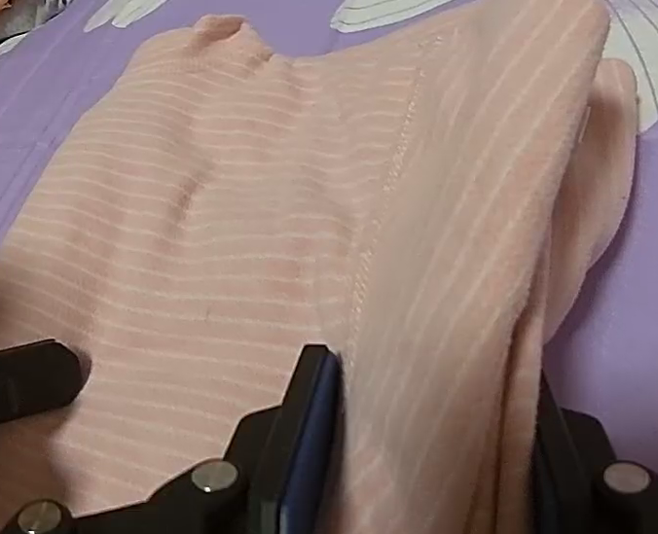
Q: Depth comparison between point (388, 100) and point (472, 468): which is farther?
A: point (388, 100)
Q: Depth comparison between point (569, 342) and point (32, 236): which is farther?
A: point (32, 236)
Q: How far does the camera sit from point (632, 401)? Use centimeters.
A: 12.3
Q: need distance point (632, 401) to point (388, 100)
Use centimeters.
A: 10.2
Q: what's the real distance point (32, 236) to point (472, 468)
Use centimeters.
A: 15.3
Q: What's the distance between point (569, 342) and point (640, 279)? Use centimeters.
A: 2.5
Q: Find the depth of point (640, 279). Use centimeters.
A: 13.8
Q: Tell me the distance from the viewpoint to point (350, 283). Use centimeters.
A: 13.5
